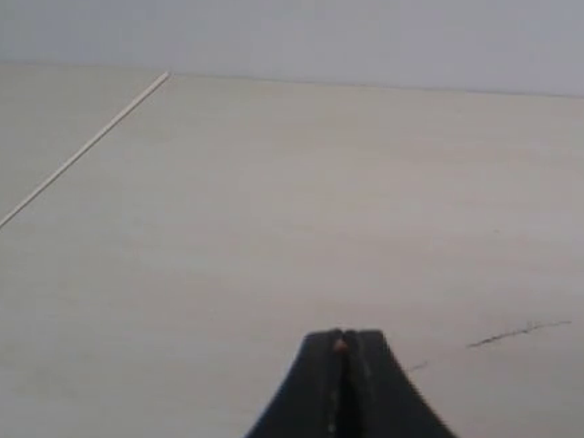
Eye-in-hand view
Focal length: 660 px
[request] What's the approach-axis offset to the dark scratch near [528, 328] from the fingertips, in mm? No need to be exact.
[reply] About 242 mm.
[request] lateral delta fingertips to the dark scratch near [528, 328]
(in mm) No need to be exact.
[reply] Right by 114 mm.
